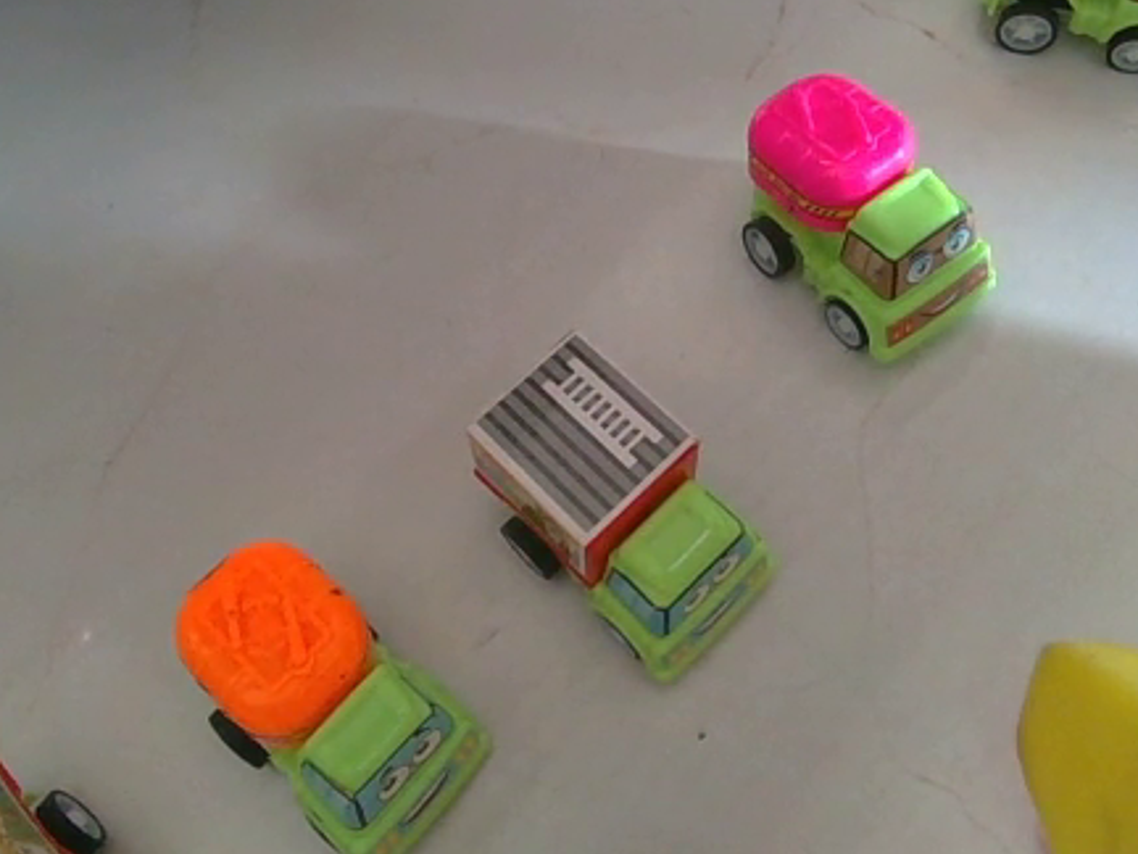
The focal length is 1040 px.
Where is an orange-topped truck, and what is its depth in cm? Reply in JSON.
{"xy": [372, 744], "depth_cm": 15.6}
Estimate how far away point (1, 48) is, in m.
0.284
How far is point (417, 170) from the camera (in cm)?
24.4
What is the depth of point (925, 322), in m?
0.196
